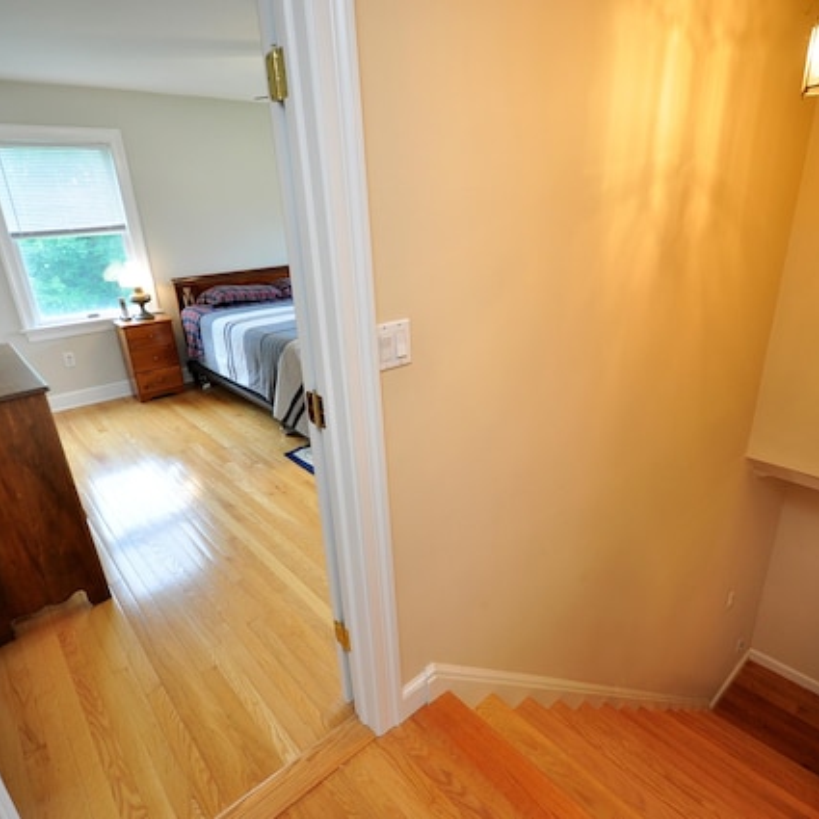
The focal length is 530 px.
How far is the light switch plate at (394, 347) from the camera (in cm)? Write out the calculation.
Edges: (394, 320), (394, 369)
Real size ≈ 10.9 cm
Size in pixels = 369 - 320 = 49 px
Depth = focal length · real size / size in pixels = 530 · 10.9 / 49 = 117.9 cm
